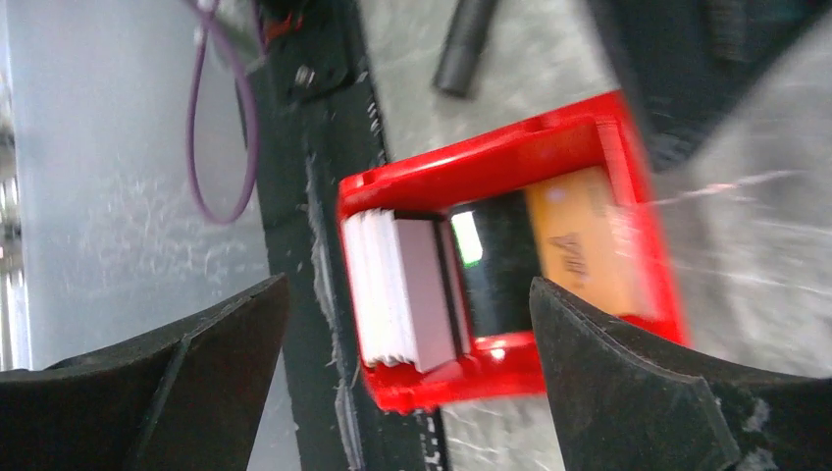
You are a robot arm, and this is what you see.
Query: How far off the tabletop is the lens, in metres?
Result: 0.265 meters
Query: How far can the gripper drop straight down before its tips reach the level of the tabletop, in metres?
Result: 0.131 meters
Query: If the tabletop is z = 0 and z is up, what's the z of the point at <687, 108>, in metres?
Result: 0.132 meters
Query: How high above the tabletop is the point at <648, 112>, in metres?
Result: 0.134 meters
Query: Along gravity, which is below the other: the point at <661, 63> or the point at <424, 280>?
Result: the point at <424, 280>
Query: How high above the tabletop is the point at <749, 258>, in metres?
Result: 0.000 meters
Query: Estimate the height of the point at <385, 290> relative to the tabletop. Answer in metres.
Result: 0.056 meters
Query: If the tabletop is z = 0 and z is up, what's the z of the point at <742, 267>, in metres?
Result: 0.000 meters
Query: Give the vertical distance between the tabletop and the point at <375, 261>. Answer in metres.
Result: 0.056 meters
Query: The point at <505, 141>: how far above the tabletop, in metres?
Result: 0.080 meters
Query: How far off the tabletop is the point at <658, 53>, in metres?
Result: 0.147 meters
